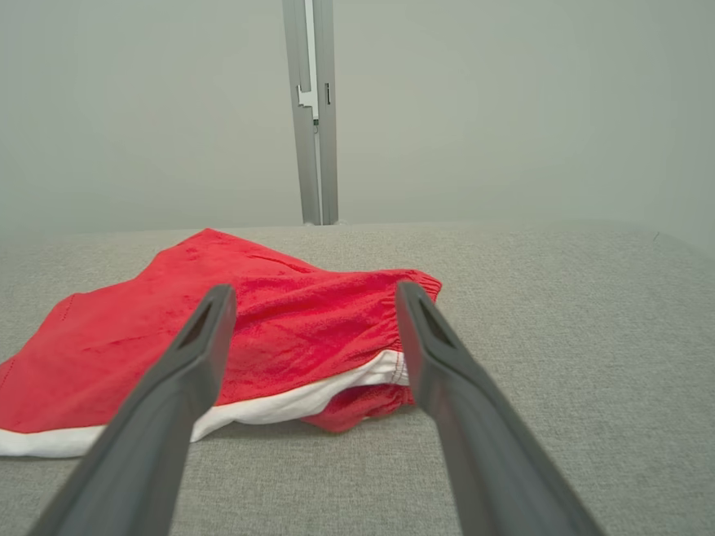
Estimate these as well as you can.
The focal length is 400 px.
In this image, the depth of the point at <511, 359> is roughly 29.9cm.
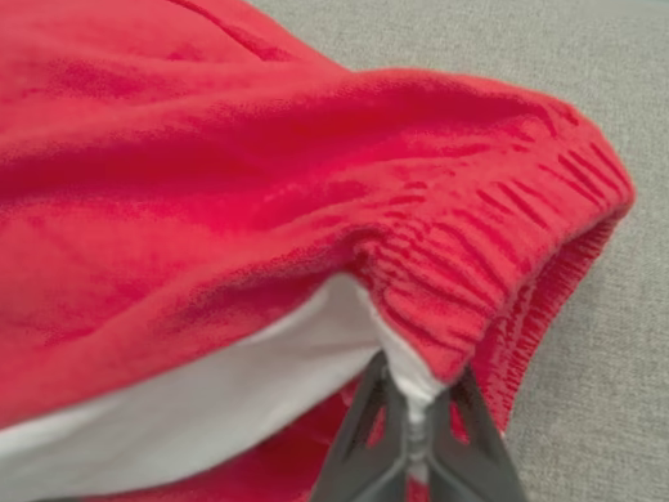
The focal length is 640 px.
In this image, the depth of the point at <522, 404> is roughly 15.1cm.
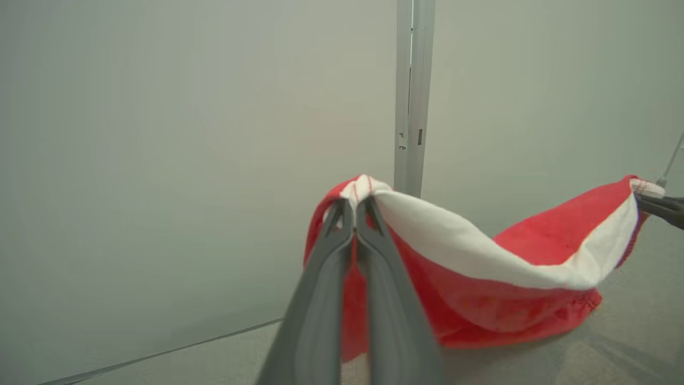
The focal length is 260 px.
In this image, the depth of the point at <155, 209> is roughly 46.2cm.
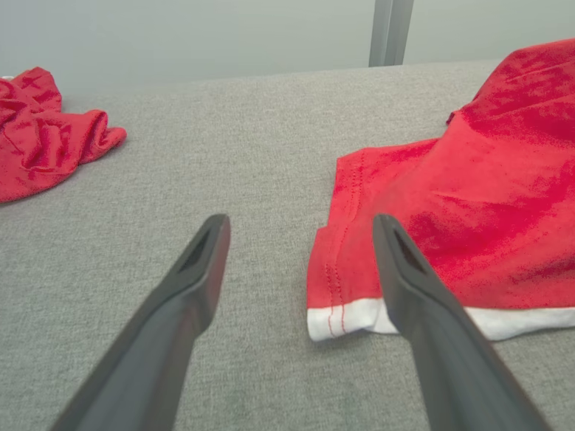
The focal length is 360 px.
In this image, the depth of the point at <145, 1> is roughly 58.3cm.
